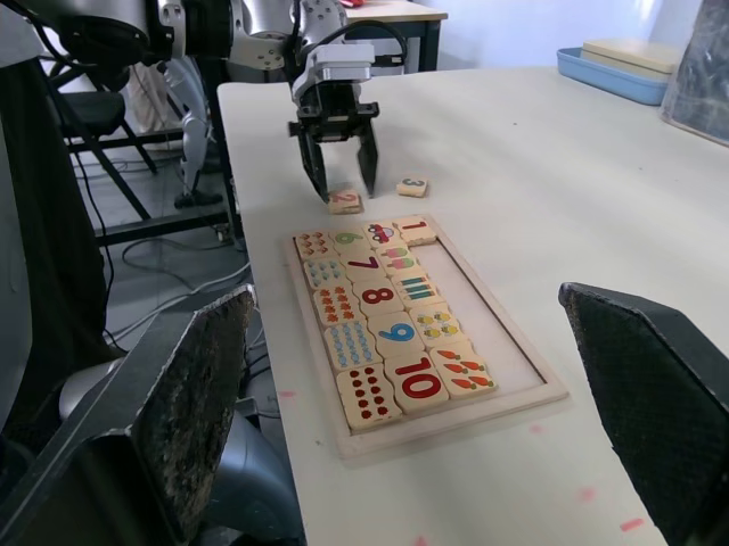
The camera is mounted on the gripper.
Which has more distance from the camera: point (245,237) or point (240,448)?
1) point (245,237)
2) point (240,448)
2
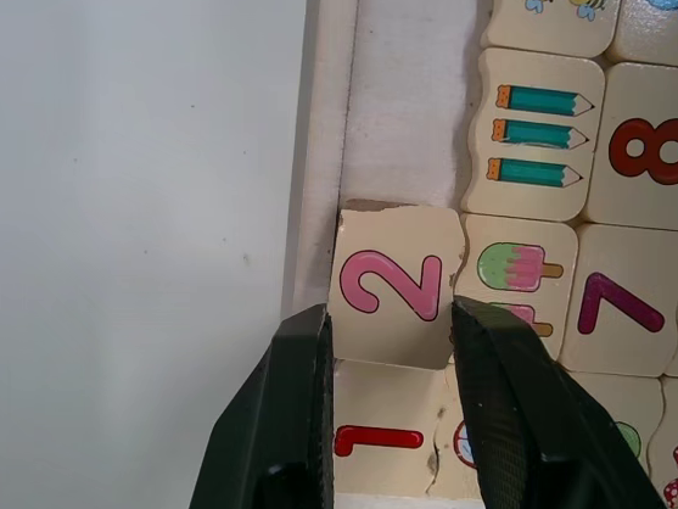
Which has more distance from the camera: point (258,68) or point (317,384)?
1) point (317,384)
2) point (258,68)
2
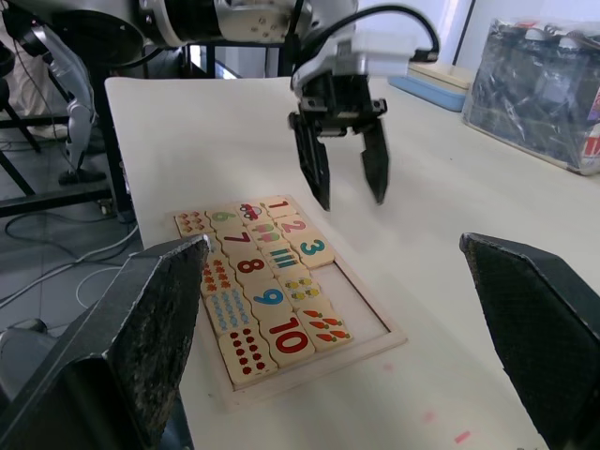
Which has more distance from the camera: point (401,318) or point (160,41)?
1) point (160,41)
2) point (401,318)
1
